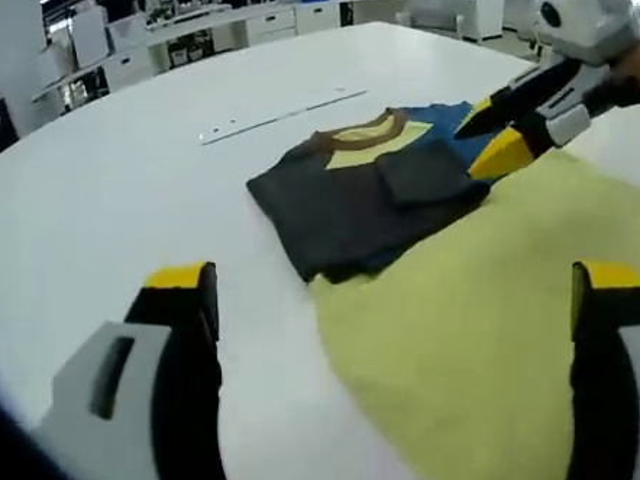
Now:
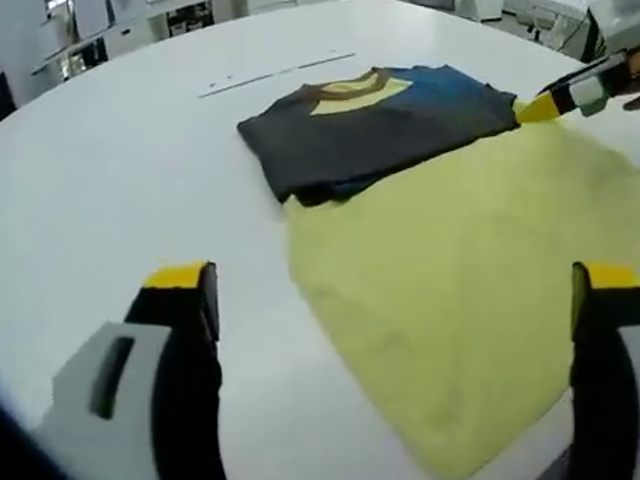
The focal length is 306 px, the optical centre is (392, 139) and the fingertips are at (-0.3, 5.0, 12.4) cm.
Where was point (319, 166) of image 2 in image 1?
[343, 236]
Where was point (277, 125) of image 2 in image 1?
[290, 184]
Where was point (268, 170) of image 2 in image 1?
[287, 242]
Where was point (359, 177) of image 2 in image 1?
[387, 249]
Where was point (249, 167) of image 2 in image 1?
[265, 235]
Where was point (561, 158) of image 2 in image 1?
[588, 203]
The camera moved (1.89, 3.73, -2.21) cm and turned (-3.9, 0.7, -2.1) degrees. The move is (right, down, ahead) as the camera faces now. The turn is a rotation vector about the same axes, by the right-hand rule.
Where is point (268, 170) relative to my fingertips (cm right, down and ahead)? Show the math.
In image 1: (287, 242)
Lens distortion: too large to triangulate
Depth by eye ≈ 25.7 cm
Right of the camera ≈ -11.1 cm
Down from the camera ≈ 2.8 cm
Offset = (right, down, depth) - fingertips = (-11.1, 2.8, 25.7) - (-0.3, 5.0, 12.4) = (-10.8, -2.2, 13.3) cm
Between the fingers? no
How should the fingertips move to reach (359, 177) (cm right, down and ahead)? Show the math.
In image 1: (387, 249)
Lens distortion: small
Corrected for the turn = (387, 249) rotated by (3.9, -0.7, 2.1) degrees = (380, 226)
Disparity in y = 226 - 177 = 49 px
Pixels from centre = 226 - 139 = 87 px
Depth = (focal length · move down - pixels from centre · move ahead) / disparity = (306 · 3.73 - 87 · (-2.21)) / 49 = (1141.38 - (-192.27)) / 49 = 1333.65 / 49 = 27.2 cm
Right of the camera = (x - centre x) · depth / focal length = (359 - 392) · 27.2 / 306 = -2.9 cm
Down from the camera = (y - centre y) · depth / focal length = (177 - 139) · 27.2 / 306 = 3.4 cm
Offset = (right, down, depth) - fingertips = (-2.9, 3.4, 27.2) - (-0.3, 5.0, 12.4) = (-2.6, -1.6, 14.8) cm
Between the fingers? no
